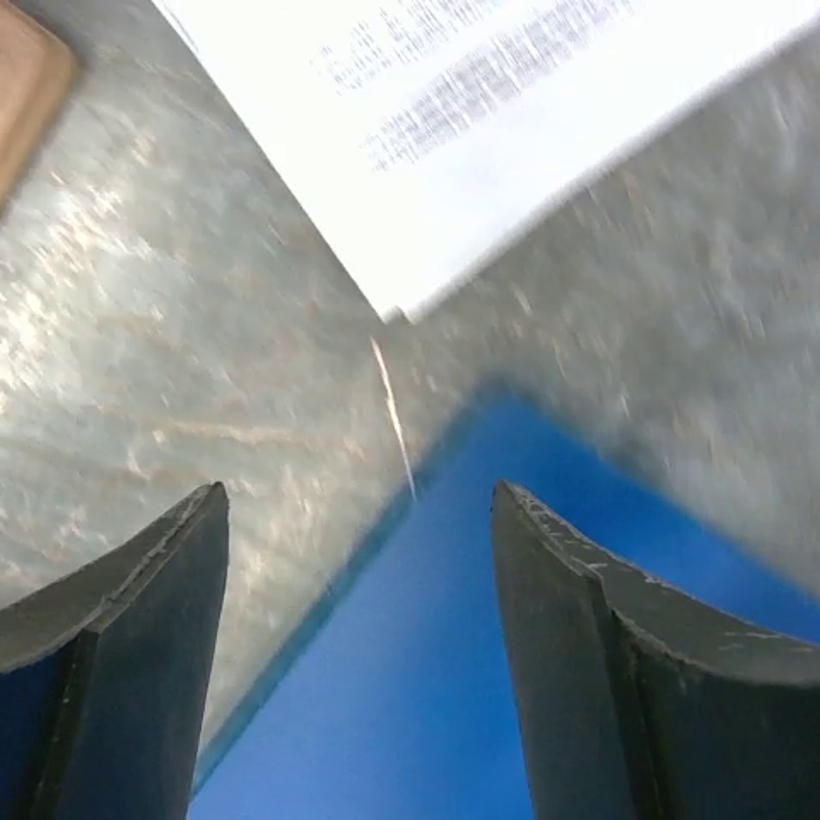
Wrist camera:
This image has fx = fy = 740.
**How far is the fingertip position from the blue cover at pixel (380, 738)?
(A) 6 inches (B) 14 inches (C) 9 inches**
(C)

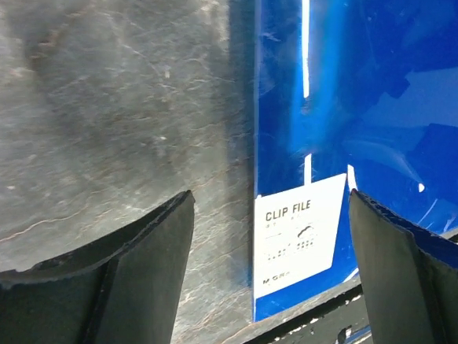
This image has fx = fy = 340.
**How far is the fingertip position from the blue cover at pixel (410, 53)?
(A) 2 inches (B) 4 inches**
(B)

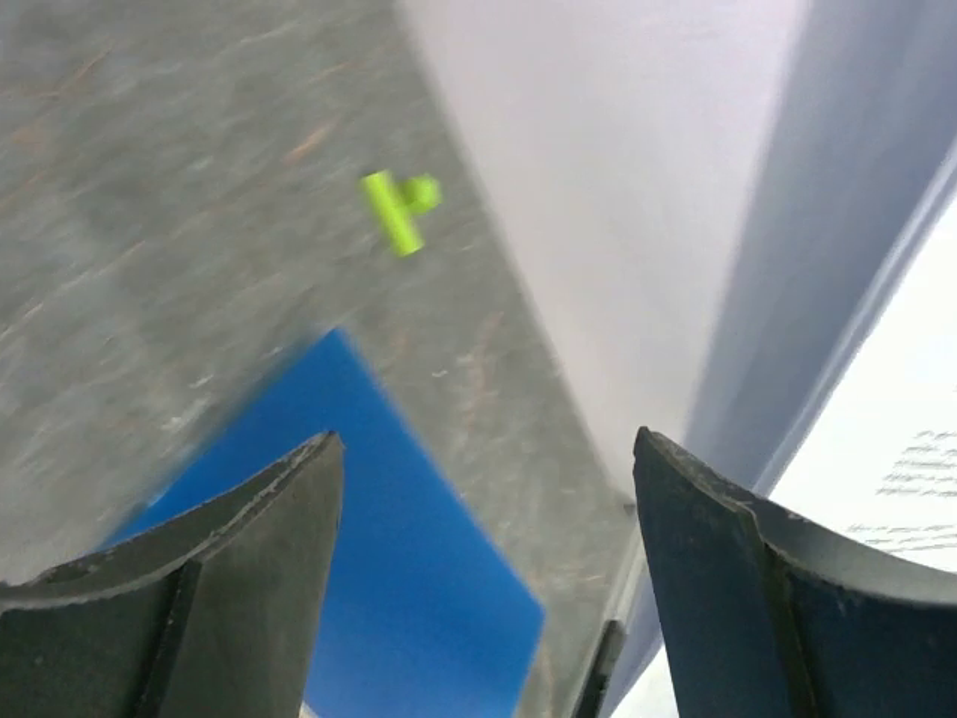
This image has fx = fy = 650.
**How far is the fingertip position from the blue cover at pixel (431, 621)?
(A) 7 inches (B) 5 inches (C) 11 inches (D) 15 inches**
(D)

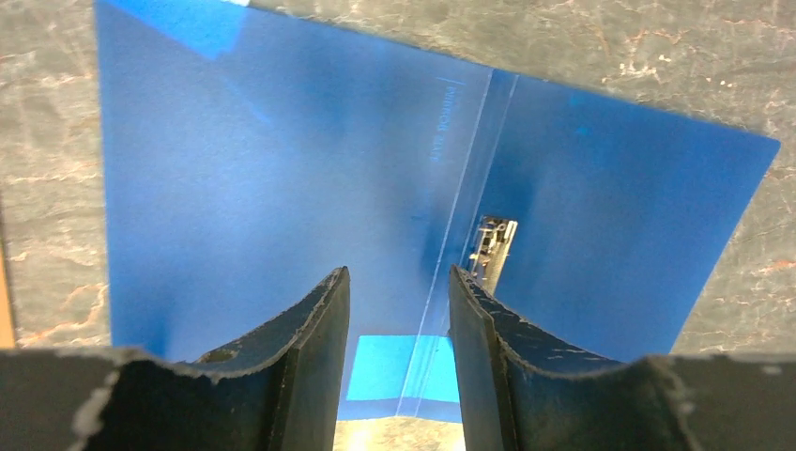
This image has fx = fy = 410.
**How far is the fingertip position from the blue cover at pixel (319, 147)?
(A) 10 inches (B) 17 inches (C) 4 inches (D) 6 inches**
(D)

